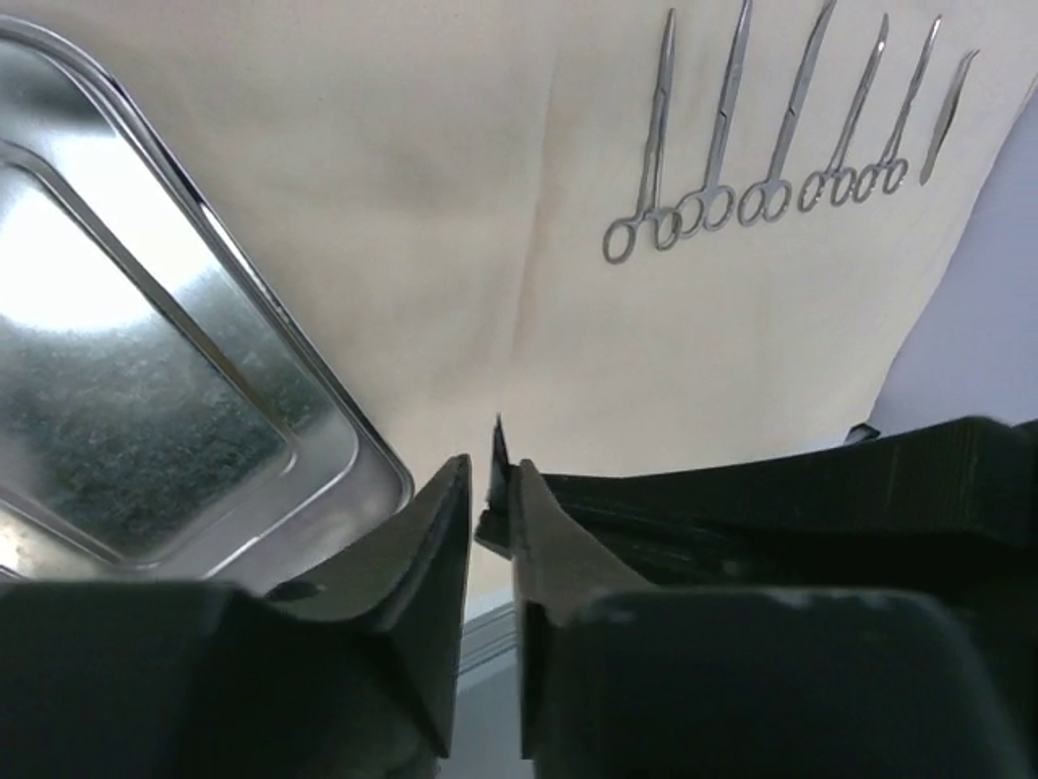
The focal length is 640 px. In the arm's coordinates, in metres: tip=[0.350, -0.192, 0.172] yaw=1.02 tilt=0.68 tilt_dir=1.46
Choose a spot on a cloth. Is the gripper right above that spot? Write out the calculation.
Cloth: pixel (419, 166)
Going straight down, the gripper lands at: (278, 257)
Gap right in the image: about 0.065 m
Gap up in the image: about 0.025 m
Image right, in the arm's axes = (cos(yaw), sin(yaw)) = (cos(1.02), sin(1.02)) = (0.523, 0.852)
Image up, in the arm's axes = (-sin(yaw), cos(yaw)) = (-0.852, 0.523)
Move = gap right * image right + gap up * image up = 0.065 * (0.523, 0.852) + 0.025 * (-0.852, 0.523) = (0.013, 0.068) m
Target = tip + move = (0.350, -0.192) + (0.013, 0.068) = (0.363, -0.124) m
Length of the move = sqrt(0.013^2 + 0.068^2) = 0.069 m
Lined up (within 0.02 m)? 0.069 >= 0.02, so no
